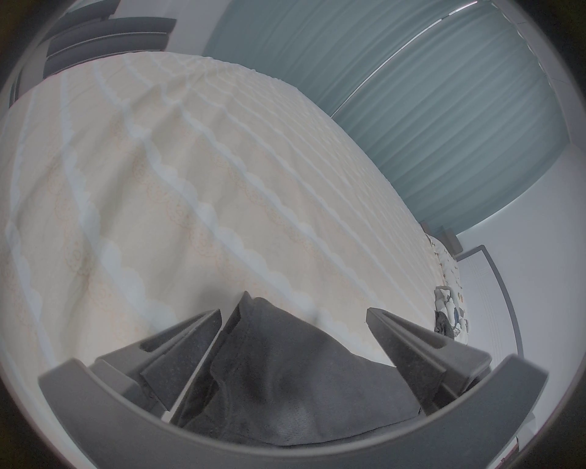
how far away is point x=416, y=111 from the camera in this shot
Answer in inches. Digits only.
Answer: 31.5
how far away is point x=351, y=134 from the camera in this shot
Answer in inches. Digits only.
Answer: 44.9
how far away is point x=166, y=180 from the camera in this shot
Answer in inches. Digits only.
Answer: 4.4
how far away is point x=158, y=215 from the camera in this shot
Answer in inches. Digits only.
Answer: 3.8
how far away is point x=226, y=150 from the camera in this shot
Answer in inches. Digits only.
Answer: 6.8
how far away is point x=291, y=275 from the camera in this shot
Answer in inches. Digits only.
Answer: 5.9
